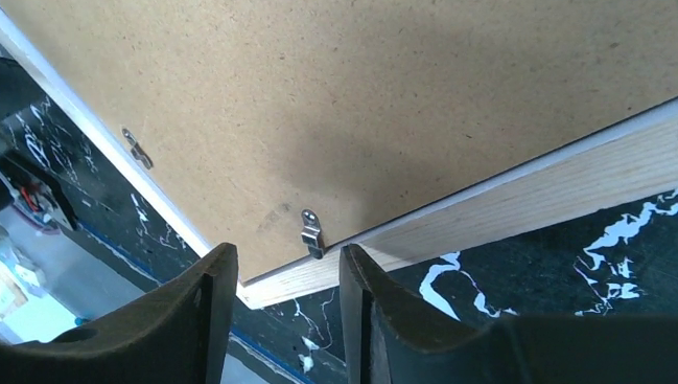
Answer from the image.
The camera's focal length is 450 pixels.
Prompt: Measure the straight-line distance from pixel (450, 264) to pixel (89, 62). (Unit: meters) Tell me briefly.
Response: Straight-line distance, pixel (450, 264) to pixel (89, 62): 0.176 metres.

Prompt: does pixel (588, 73) sit further than 0.2 metres away from the lens
Return a boolean.
Response: false

Prompt: For this image, determine the depth of pixel (454, 1). (Unit: meters) Answer in a sentence.
Response: The z-distance from the camera to pixel (454, 1) is 0.097 metres.

Prompt: Can you tell how far pixel (530, 18) is from the camera (meters)? Answer in a sentence.
Response: From the viewpoint of this photo, pixel (530, 18) is 0.092 metres away.

Prompt: Tell me which of pixel (354, 204) and pixel (89, 62) sits nearer to the lens. Answer in a sentence.
Response: From the camera's viewpoint, the closer of pixel (354, 204) and pixel (89, 62) is pixel (354, 204).

Prompt: How far away from the viewer does pixel (450, 264) sit (meters)? Answer in a sentence.
Response: Pixel (450, 264) appears at a camera distance of 0.171 metres.

Prompt: Measure how far pixel (588, 73) and pixel (354, 204) are from each other. (Unit: meters) Answer in a sentence.
Response: The straight-line distance between pixel (588, 73) and pixel (354, 204) is 0.079 metres.

Prompt: Distance of pixel (265, 77) from the lens (meters)? Answer in a sentence.
Response: The z-distance from the camera to pixel (265, 77) is 0.139 metres.

